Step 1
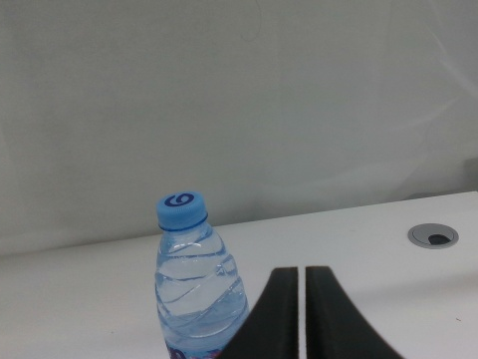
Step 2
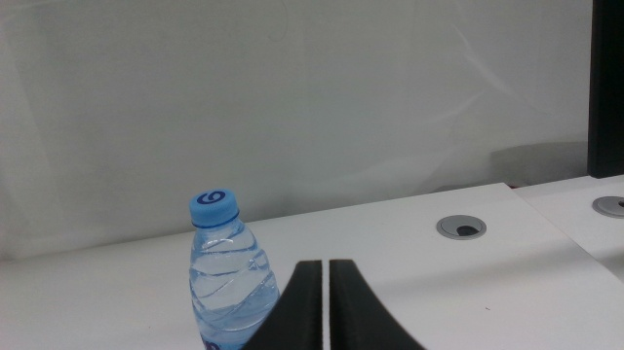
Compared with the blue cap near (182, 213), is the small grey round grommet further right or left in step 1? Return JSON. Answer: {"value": "right"}
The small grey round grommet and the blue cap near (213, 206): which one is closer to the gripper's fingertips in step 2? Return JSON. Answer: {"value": "blue cap"}
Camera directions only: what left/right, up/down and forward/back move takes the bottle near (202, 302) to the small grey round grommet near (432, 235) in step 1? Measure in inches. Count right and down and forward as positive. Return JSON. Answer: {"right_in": 9.0, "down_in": -0.5, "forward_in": 9.5}
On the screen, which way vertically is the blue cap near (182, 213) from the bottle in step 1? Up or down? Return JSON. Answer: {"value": "up"}
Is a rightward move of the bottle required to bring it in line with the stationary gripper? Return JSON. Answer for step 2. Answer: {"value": true}
